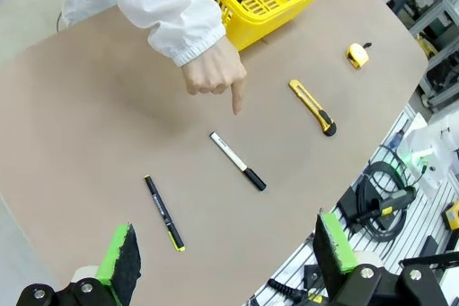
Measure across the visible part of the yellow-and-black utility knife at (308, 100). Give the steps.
True size ~ 14.5 cm
Edge pixels: (293, 79), (333, 134)
Size in the image = sqrt((333 - 293)**2 + (134 - 79)**2) = 68 px
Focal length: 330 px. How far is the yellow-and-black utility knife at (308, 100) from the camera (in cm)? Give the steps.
Distance from the camera = focal length * true size / size in the image = 330 * 14.5 / 68 = 70.4 cm
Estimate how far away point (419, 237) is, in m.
0.809
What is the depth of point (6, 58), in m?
1.409
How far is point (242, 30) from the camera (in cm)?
51.6
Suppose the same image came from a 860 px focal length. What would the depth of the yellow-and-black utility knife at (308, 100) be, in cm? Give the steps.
Distance from the camera = focal length * true size / size in the image = 860 * 14.5 / 68 = 183.4 cm
